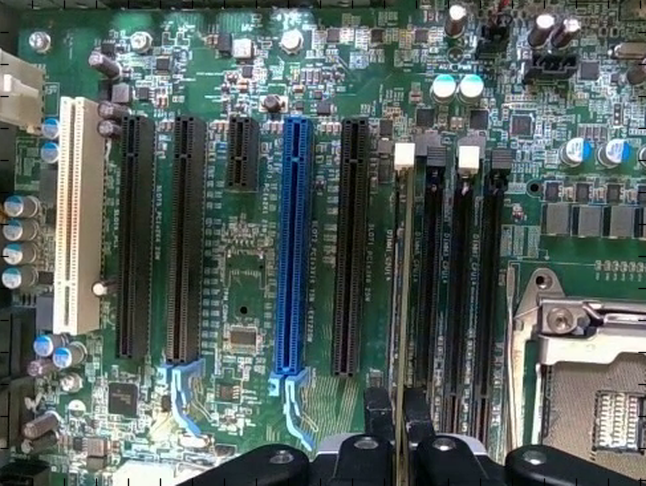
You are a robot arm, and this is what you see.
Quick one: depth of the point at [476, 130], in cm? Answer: 18.2 centimetres
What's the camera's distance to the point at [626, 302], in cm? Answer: 17.1 centimetres
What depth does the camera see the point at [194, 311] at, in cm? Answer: 19.5 centimetres
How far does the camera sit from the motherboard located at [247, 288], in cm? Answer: 19.6 centimetres
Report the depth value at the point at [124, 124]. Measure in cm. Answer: 19.4 centimetres
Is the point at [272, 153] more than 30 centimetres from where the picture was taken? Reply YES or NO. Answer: NO
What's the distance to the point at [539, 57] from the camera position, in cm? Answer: 17.1 centimetres
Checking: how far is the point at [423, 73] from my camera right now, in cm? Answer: 18.5 centimetres
